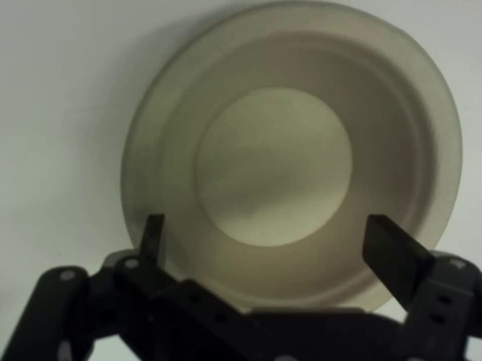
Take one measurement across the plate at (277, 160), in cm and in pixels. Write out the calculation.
Physical span ≈ 15.7 cm
Edges: (123, 155), (461, 156)
Apparent span = √((461 - 123)² + (156 - 155)²) = 338 px
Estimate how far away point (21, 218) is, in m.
0.200
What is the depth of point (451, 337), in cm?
7.9
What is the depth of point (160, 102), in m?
0.159
